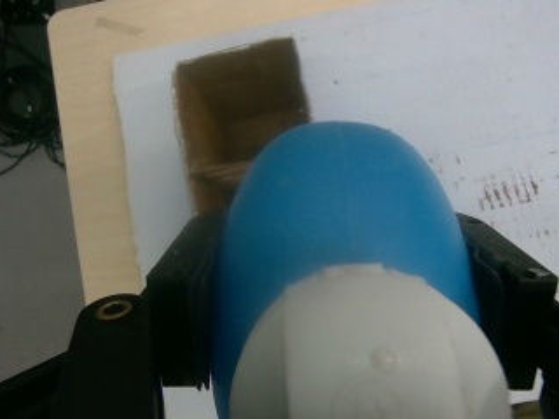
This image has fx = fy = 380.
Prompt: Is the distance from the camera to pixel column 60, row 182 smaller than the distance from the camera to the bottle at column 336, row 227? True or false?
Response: False

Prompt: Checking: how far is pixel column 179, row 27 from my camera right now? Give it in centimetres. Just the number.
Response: 50.6

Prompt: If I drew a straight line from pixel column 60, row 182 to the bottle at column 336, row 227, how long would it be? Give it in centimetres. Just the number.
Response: 133.1

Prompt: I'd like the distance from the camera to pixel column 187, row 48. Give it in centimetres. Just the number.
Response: 49.6

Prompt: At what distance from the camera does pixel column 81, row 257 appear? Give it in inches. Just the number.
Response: 19.7

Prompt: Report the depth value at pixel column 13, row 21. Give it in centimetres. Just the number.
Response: 119.6

